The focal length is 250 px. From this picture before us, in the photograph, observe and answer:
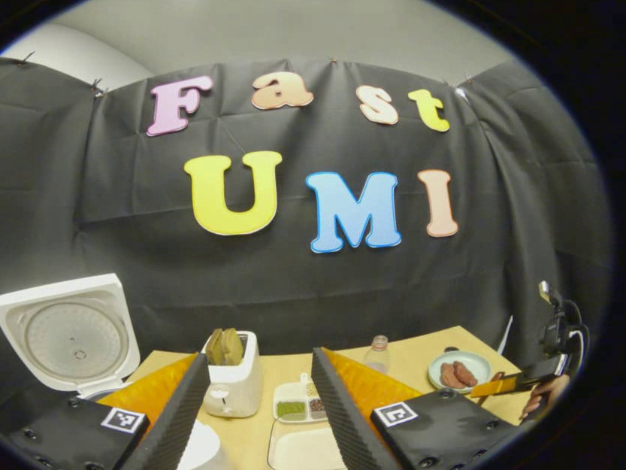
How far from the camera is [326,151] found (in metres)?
0.870

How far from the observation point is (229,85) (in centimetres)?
79.9

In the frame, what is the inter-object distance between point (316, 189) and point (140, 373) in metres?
0.993

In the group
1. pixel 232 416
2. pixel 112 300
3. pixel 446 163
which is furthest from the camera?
pixel 446 163

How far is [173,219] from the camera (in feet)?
2.505

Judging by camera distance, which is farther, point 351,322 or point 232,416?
point 351,322

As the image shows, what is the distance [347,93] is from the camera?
875 millimetres

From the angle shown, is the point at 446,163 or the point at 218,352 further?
the point at 446,163

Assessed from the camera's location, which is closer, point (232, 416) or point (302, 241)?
point (232, 416)

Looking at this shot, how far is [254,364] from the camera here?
0.478 m

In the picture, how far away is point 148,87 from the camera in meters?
0.725

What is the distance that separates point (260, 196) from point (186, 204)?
273mm

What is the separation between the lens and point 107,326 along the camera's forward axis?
283 millimetres

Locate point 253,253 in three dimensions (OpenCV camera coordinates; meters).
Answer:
(-0.210, 0.076, 0.829)

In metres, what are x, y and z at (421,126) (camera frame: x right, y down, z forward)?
(0.525, -0.551, 0.911)

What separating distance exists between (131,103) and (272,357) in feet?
4.524

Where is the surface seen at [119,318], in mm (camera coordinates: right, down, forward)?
(-341, 171, 303)

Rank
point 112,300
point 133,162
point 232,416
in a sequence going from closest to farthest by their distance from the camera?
1. point 112,300
2. point 232,416
3. point 133,162

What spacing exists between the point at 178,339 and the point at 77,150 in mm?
1066

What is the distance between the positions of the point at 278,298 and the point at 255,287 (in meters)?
0.100

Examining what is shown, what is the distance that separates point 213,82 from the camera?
0.785 meters

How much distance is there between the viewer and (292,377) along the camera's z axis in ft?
2.004

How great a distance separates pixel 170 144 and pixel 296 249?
68.4 cm
